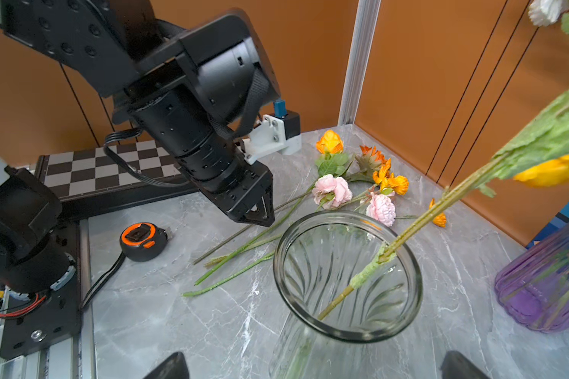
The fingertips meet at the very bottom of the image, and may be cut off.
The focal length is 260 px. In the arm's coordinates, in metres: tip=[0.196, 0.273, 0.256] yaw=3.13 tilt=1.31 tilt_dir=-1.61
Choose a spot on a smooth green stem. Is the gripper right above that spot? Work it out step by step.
Smooth green stem: at (251, 265)
Where the gripper would land: below the picture
Error right in the picture ≈ -0.072 m
Error up in the picture ≈ 0.226 m
Picture right, in the arm's axes = (cos(yaw), sin(yaw)) = (cos(3.13), sin(3.13)) = (-1.000, 0.012)
Picture up, in the arm's axes = (-sin(yaw), cos(yaw)) = (-0.012, -1.000)
Move = error right · picture right + error up · picture up = -0.072 · (-1.000, 0.012) + 0.226 · (-0.012, -1.000) = (0.069, -0.227) m
New position = tip + move = (0.196, 0.273) + (0.069, -0.227) = (0.265, 0.046) m
Distance to move = √(0.069² + (-0.227)²) = 0.237 m
Lined up (within 0.02 m)? 0.237 ≥ 0.02, so no
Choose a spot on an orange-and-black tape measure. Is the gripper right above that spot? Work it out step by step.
Orange-and-black tape measure: at (144, 240)
Where the gripper would land: below the picture
Error right in the picture ≈ -0.231 m
Error up in the picture ≈ 0.233 m
Picture right, in the arm's axes = (cos(yaw), sin(yaw)) = (cos(3.13), sin(3.13)) = (-1.000, 0.012)
Picture up, in the arm's axes = (-sin(yaw), cos(yaw)) = (-0.012, -1.000)
Move = error right · picture right + error up · picture up = -0.231 · (-1.000, 0.012) + 0.233 · (-0.012, -1.000) = (0.228, -0.236) m
New position = tip + move = (0.196, 0.273) + (0.228, -0.236) = (0.424, 0.037) m
Distance to move = √(0.228² + (-0.236)²) = 0.328 m
Lined up (within 0.02 m)? 0.328 ≥ 0.02, so no
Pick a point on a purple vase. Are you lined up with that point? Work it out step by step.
Purple vase: at (556, 279)
Where the gripper would land: below the picture
Error right in the picture ≈ 0.361 m
Error up in the picture ≈ 0.172 m
Picture right, in the arm's axes = (cos(yaw), sin(yaw)) = (cos(3.13), sin(3.13)) = (-1.000, 0.012)
Picture up, in the arm's axes = (-sin(yaw), cos(yaw)) = (-0.012, -1.000)
Move = error right · picture right + error up · picture up = 0.361 · (-1.000, 0.012) + 0.172 · (-0.012, -1.000) = (-0.363, -0.168) m
New position = tip + move = (0.196, 0.273) + (-0.363, -0.168) = (-0.167, 0.105) m
Distance to move = √((-0.363)² + (-0.168)²) = 0.400 m
Lined up (within 0.02 m)? 0.400 ≥ 0.02, so no
